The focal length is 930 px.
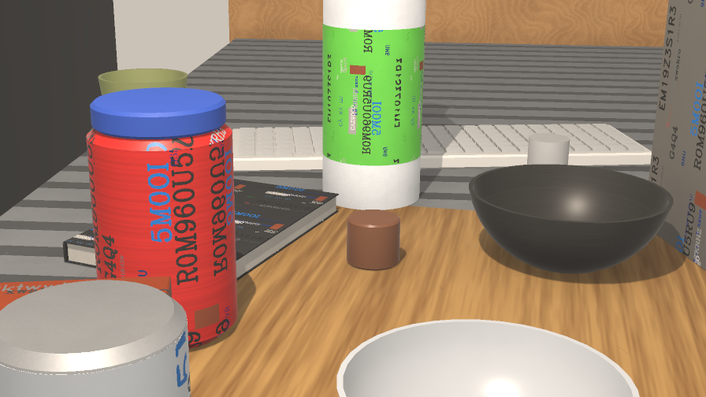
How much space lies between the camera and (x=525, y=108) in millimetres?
1223

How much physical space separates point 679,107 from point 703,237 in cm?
10.2

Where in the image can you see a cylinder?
[373, 239]

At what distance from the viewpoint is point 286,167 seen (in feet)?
3.018

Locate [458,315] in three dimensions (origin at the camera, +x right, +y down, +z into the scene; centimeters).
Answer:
(6.8, 7.6, 60.2)

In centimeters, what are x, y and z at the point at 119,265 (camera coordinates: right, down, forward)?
(-13.3, 3.8, 53.1)

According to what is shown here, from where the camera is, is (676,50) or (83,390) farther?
(676,50)

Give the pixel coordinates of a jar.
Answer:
(167,198)

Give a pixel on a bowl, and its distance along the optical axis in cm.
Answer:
(569, 202), 75.1 cm

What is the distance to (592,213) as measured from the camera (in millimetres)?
741

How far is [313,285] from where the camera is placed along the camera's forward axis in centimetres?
64.7

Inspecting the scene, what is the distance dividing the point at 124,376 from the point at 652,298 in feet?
1.448

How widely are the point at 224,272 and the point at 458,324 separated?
0.146 meters

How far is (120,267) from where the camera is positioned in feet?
1.742

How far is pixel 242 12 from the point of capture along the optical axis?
5.920 ft

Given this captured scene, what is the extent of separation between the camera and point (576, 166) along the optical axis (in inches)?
29.61

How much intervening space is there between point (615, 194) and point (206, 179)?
1.174 feet

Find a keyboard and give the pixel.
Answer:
(443, 146)

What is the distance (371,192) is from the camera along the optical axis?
31.59 inches

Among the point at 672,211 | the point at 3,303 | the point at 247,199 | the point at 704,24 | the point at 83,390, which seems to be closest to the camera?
the point at 83,390

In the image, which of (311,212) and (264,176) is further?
(264,176)
